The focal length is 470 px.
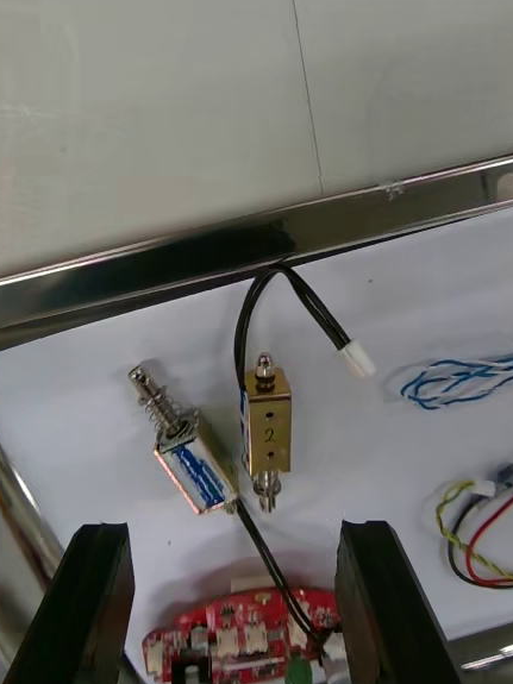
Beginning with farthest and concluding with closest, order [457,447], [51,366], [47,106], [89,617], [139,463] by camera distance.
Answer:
[457,447] > [139,463] > [51,366] > [47,106] > [89,617]

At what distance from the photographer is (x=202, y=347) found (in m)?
0.146

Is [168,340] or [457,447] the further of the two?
[457,447]

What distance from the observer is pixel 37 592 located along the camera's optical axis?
0.165 meters

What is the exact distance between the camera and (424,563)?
0.683ft

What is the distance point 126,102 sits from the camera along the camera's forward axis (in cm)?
11.4

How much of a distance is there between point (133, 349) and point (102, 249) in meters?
0.032

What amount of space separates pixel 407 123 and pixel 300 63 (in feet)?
0.113

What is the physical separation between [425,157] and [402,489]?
0.122 meters

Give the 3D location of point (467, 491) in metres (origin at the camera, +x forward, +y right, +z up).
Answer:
(0.192, 0.084, -0.060)

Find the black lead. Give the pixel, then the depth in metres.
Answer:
(314,311), 0.143 metres

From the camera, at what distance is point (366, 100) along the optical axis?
0.124m

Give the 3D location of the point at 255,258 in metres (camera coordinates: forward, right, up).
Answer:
(0.106, 0.000, 0.019)

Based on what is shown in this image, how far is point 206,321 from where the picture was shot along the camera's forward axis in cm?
14.2

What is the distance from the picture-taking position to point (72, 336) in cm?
13.6

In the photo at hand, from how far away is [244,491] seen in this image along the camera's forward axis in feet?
0.568

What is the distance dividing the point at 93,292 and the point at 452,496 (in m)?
0.160

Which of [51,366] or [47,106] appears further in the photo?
[51,366]
